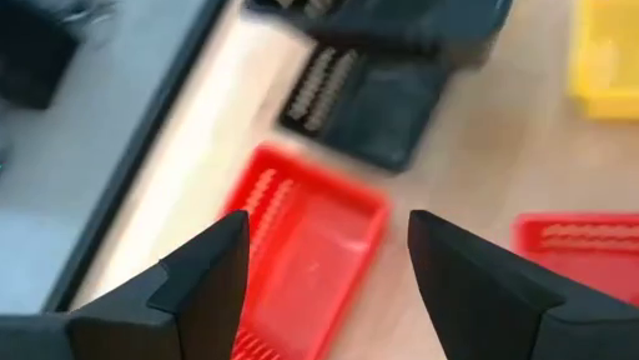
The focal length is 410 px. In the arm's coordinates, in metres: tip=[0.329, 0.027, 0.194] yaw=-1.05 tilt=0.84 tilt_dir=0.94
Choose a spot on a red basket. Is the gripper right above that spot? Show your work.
Red basket: at (318, 215)
Spot straight below the gripper: (432, 287)
Error right in the picture: about -0.083 m
Error up in the picture: about 0.062 m
Picture right, in the arm's axes = (cos(yaw), sin(yaw)) = (cos(-1.05), sin(-1.05)) = (0.498, -0.867)
Picture up, in the arm's axes = (-sin(yaw), cos(yaw)) = (0.867, 0.498)
Move = error right * picture right + error up * picture up = -0.083 * (0.498, -0.867) + 0.062 * (0.867, 0.498) = (0.012, 0.103) m
New position = tip + move = (0.329, 0.027) + (0.012, 0.103) = (0.341, 0.130) m
Length of the move = sqrt(0.012^2 + 0.103^2) = 0.104 m
Lined up (within 0.02 m)? 0.104 >= 0.02, so no
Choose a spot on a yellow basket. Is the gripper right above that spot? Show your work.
Yellow basket: at (629, 80)
Spot straight below the gripper: (432, 287)
Error right in the picture: about 0.147 m
Error up in the picture: about 0.127 m
Picture right, in the arm's axes = (cos(yaw), sin(yaw)) = (cos(-1.05), sin(-1.05)) = (0.498, -0.867)
Picture up, in the arm's axes = (-sin(yaw), cos(yaw)) = (0.867, 0.498)
Move = error right * picture right + error up * picture up = 0.147 * (0.498, -0.867) + 0.127 * (0.867, 0.498) = (0.183, -0.064) m
New position = tip + move = (0.329, 0.027) + (0.183, -0.064) = (0.512, -0.037) m
Length of the move = sqrt(0.183^2 + (-0.064)^2) = 0.194 m
Lined up (within 0.02 m)? 0.194 >= 0.02, so no
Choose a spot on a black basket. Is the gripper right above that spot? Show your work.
Black basket: at (362, 99)
Spot straight below the gripper: (432, 287)
Error right in the picture: about -0.038 m
Error up in the picture: about 0.160 m
Picture right, in the arm's axes = (cos(yaw), sin(yaw)) = (cos(-1.05), sin(-1.05)) = (0.498, -0.867)
Picture up, in the arm's axes = (-sin(yaw), cos(yaw)) = (0.867, 0.498)
Move = error right * picture right + error up * picture up = -0.038 * (0.498, -0.867) + 0.160 * (0.867, 0.498) = (0.120, 0.113) m
New position = tip + move = (0.329, 0.027) + (0.120, 0.113) = (0.449, 0.140) m
Length of the move = sqrt(0.120^2 + 0.113^2) = 0.165 m
Lined up (within 0.02 m)? 0.165 >= 0.02, so no
